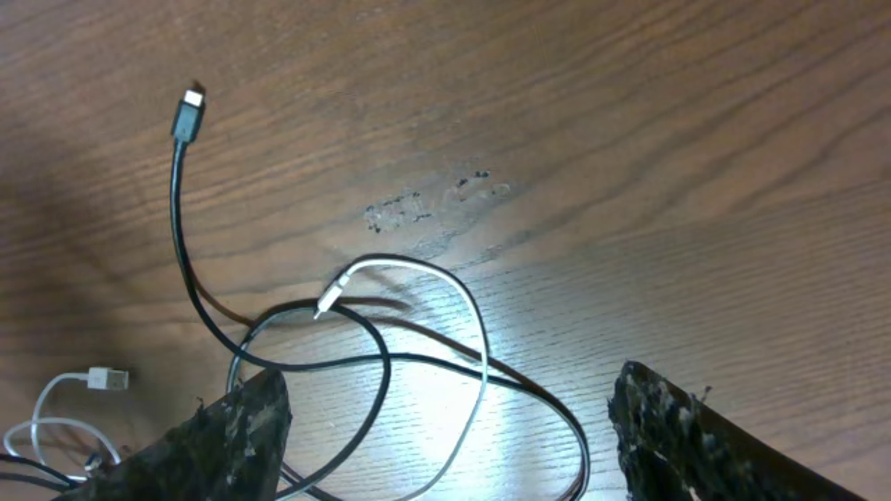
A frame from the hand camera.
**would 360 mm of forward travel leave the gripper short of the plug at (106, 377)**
No

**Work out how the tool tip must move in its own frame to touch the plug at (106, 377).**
Go 23.2 cm left, 13.8 cm down and 17.0 cm forward.

